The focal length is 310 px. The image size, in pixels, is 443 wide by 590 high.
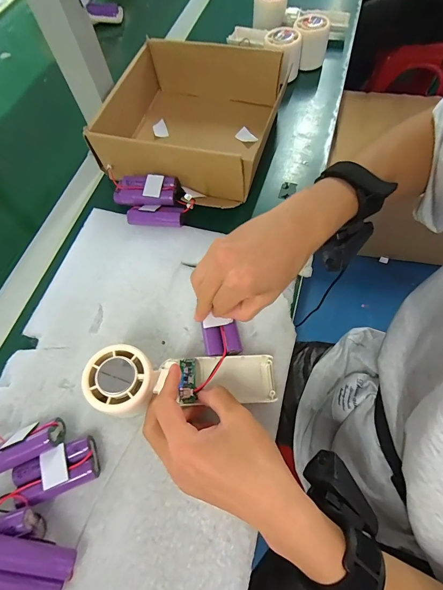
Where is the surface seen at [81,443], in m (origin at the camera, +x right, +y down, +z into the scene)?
(-0.124, 0.131, 0.271)

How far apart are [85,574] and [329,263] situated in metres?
0.340

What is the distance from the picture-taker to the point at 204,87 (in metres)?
0.469

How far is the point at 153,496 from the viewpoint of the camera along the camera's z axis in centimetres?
26.2

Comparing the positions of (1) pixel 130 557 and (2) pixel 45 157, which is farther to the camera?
(2) pixel 45 157

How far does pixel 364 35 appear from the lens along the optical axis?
1.066 meters

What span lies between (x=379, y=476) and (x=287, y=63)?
0.564 metres

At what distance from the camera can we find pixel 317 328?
1113mm

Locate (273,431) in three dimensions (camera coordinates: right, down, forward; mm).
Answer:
(48, 125, 279)

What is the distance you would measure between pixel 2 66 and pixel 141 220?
1.788 ft

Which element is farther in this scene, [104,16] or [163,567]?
[104,16]

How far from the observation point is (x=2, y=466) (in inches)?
9.96

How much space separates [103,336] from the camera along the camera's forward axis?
324 millimetres

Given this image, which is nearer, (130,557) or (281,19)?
(130,557)

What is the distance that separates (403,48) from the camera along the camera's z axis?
3.527ft

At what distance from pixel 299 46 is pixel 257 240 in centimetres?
40.3

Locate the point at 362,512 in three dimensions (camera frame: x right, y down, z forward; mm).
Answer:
(115, 178, 250)

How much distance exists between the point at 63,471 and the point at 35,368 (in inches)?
4.26

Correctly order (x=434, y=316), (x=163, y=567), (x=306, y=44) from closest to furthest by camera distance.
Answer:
(x=163, y=567), (x=434, y=316), (x=306, y=44)

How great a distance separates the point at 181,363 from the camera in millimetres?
284

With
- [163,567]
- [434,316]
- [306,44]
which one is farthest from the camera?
[306,44]

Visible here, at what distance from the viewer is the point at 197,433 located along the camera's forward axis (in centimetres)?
22.4

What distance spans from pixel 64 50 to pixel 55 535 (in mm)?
490
